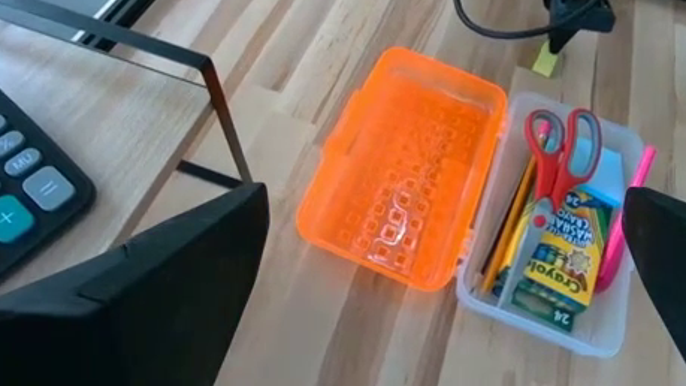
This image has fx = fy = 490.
- fingertips—the red pen at (613, 258) distance?
a. 0.170 meters
b. 0.083 meters
c. 0.040 meters
d. 0.349 meters
- d.
- How far apart are the fingertips and the small yellow-green crayon pack at (552, 268)?
a. 0.180 meters
b. 0.314 meters
- b.
- Need the left-right offset of the thin pencil at (507, 228) wrt the fingertips.
a. 0.071 meters left
b. 0.071 meters right
- b.
- How far forward, along the gripper's axis, is the thin pencil at (507, 228) from the tips of the jaws?
a. 0.447 meters
b. 0.269 meters
c. 1.236 meters
d. 0.743 meters
- b.
